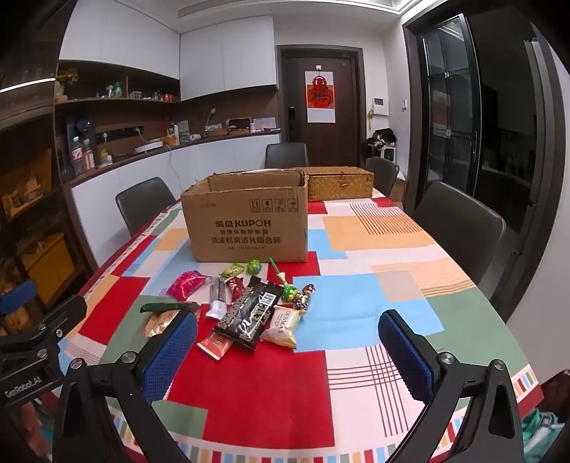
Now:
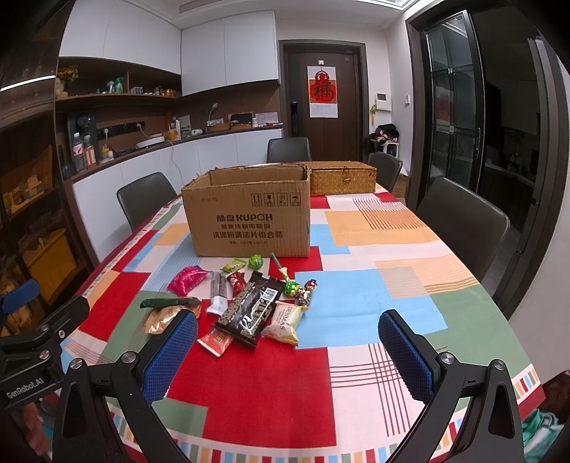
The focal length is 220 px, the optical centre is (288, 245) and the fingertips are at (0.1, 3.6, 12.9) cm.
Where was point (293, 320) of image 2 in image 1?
[292, 324]
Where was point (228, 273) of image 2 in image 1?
[227, 278]
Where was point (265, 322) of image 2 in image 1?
[264, 325]
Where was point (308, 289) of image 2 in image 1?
[306, 293]
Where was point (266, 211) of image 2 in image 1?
[264, 217]
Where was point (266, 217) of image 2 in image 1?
[264, 222]
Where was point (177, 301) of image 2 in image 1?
[177, 305]
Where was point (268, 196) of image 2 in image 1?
[266, 202]
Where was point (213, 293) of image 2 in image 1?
[212, 298]
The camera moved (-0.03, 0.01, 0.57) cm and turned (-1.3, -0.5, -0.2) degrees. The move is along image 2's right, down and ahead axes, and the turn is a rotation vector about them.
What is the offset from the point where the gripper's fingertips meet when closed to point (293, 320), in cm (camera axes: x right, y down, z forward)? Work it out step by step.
In image 1: (292, 324)
Lens distortion: small
Without the rotation = (292, 324) rotated by (1.3, 0.5, 0.2) degrees = (294, 318)
Shift in y = 318 - 320 = -2 px, too small to triangulate
Depth ≈ 25.8 cm
Right of the camera ≈ 0.7 cm
Down from the camera ≈ 9.2 cm
From the fingertips = (right, down, depth) - fingertips = (0.7, 9.2, 25.8) - (0.1, 3.6, 12.9) = (0.6, 5.6, 12.9) cm
Would the fingertips close on that exact spot? no
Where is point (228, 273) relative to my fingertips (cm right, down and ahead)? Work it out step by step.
In image 1: (227, 278)
Lens distortion: small
Without the rotation = (227, 278) rotated by (1.3, 0.5, 0.2) degrees = (229, 273)
Shift in x = 229 - 228 = 1 px, too small to triangulate
Depth ≈ 37.2 cm
Right of the camera ≈ -10.4 cm
Down from the camera ≈ 4.9 cm
From the fingertips = (right, down, depth) - fingertips = (-10.4, 4.9, 37.2) - (0.1, 3.6, 12.9) = (-10.5, 1.3, 24.3) cm
Would the fingertips close on that exact spot? no
